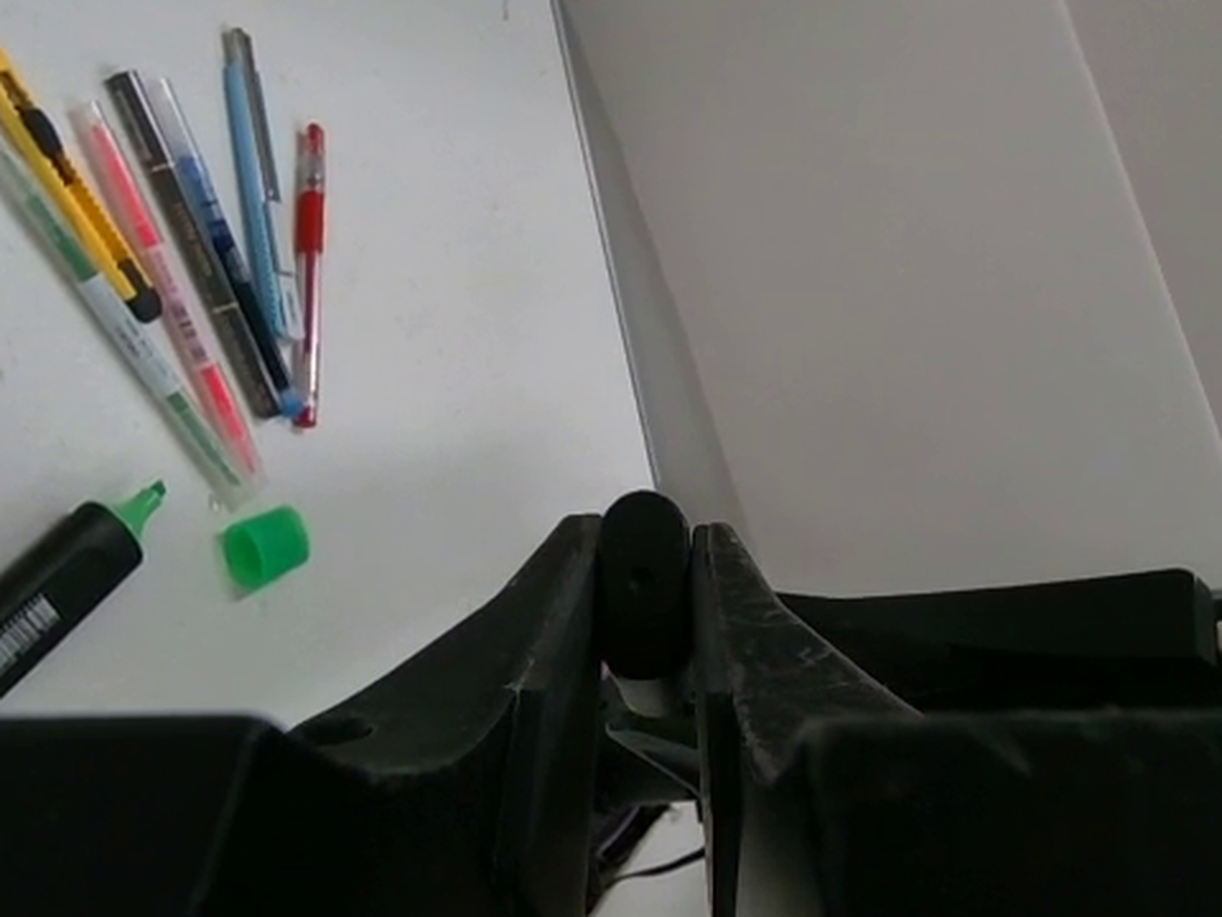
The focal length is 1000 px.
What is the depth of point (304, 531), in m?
0.404
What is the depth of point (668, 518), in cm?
12.8
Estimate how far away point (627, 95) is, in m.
0.893
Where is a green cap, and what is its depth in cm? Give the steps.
Pixel: (263, 543)
Edges: (226, 562), (306, 536)
Apparent span = √((306 - 226)² + (562 - 536)²) = 84 px
True span ≈ 3.1 cm
Distance from the camera = focal length × true span / apparent span = 1000 × 3.1 / 84 = 36.9 cm
